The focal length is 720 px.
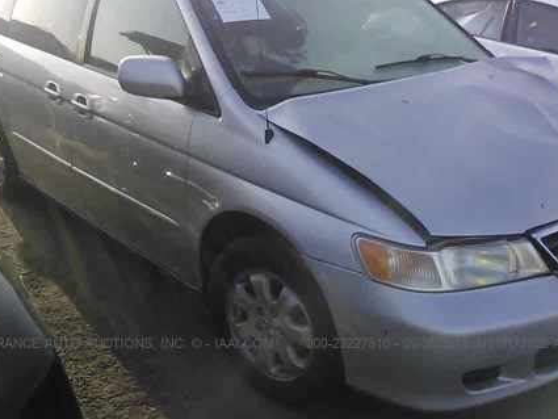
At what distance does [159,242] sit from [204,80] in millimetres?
810

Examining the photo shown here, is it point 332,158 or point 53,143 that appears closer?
point 332,158

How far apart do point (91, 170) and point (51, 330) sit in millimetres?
810

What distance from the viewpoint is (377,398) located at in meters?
2.48

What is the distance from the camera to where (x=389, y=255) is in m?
2.33

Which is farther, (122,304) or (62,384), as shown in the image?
(122,304)

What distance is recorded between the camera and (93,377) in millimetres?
3099

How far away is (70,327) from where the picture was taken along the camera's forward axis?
11.4 feet

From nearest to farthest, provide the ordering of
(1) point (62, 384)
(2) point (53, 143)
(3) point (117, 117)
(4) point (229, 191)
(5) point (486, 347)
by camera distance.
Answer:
(1) point (62, 384), (5) point (486, 347), (4) point (229, 191), (3) point (117, 117), (2) point (53, 143)

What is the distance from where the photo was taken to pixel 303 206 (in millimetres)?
2503

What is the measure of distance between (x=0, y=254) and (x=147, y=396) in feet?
3.48

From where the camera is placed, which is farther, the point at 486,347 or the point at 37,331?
the point at 486,347

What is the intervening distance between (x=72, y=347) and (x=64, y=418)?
5.30 feet

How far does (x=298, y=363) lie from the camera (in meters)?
2.73

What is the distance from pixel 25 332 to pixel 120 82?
137cm

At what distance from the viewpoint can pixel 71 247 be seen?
4311mm

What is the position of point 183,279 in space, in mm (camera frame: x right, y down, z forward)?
(-431, 312, 3240)

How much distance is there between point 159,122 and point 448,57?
144cm

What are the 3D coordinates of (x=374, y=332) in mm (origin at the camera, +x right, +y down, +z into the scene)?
(313, 402, 2336)

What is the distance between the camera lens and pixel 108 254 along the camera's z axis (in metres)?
4.21

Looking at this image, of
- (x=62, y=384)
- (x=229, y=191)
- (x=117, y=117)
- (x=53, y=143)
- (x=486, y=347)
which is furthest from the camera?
(x=53, y=143)

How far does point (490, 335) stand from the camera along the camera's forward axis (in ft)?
7.44

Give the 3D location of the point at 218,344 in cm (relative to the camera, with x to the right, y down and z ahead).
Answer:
(-26, 59, 314)
